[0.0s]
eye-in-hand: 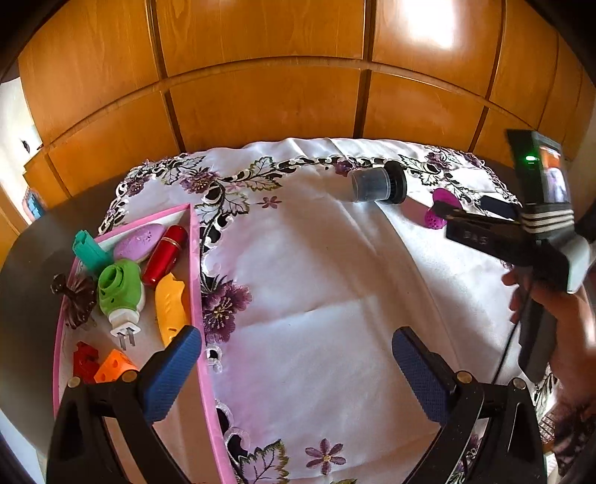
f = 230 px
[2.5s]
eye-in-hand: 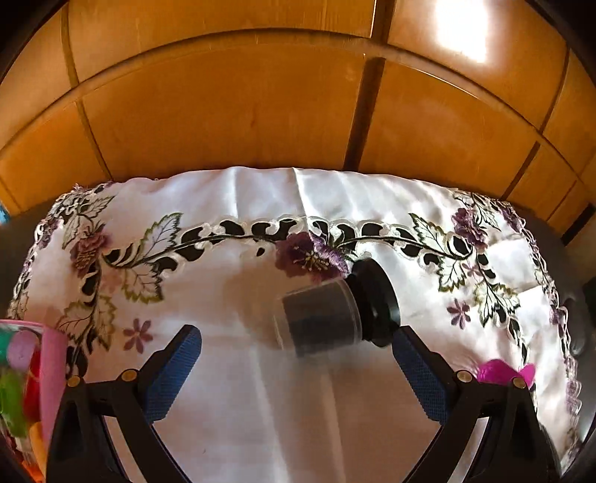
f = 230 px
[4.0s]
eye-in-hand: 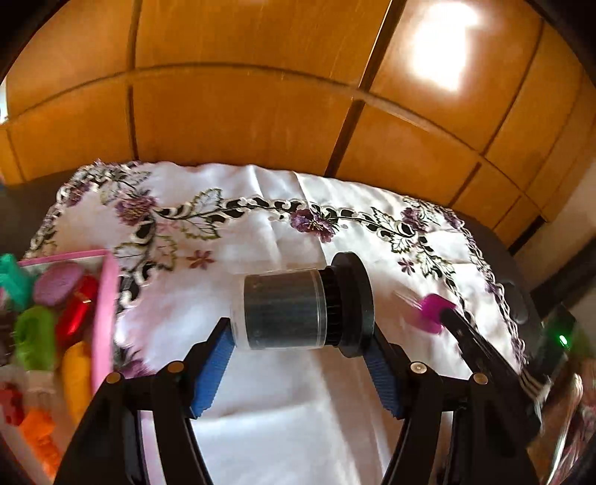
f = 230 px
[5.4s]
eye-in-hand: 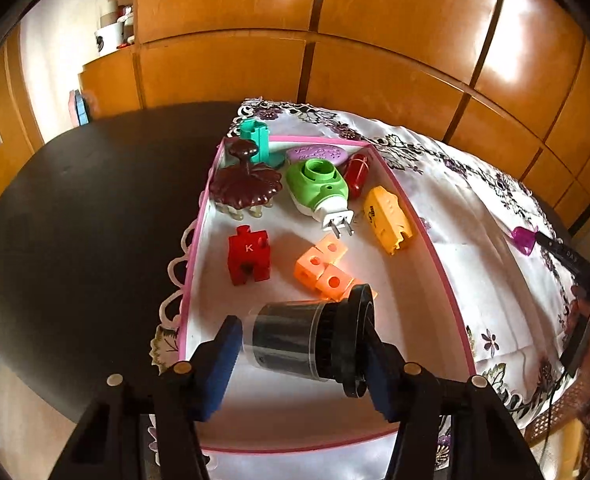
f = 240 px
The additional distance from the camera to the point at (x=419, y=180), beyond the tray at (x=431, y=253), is 5 inches.
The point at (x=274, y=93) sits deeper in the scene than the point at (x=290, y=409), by 13 inches.
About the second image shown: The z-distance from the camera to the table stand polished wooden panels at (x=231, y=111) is 9 inches.
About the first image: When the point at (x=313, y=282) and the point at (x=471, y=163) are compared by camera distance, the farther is the point at (x=471, y=163).
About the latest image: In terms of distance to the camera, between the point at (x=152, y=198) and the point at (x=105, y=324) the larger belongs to the point at (x=152, y=198).
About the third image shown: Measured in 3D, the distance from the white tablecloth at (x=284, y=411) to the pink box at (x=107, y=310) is 6 inches.
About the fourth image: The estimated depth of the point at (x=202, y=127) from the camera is 14 inches.
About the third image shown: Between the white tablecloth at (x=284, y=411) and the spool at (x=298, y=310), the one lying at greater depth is the white tablecloth.
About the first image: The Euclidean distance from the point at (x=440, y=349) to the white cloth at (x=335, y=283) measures 5 inches.
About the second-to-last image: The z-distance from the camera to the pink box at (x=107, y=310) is 5 inches.
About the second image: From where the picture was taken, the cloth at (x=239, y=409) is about 5 inches away.
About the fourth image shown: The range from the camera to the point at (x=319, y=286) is 6 inches.
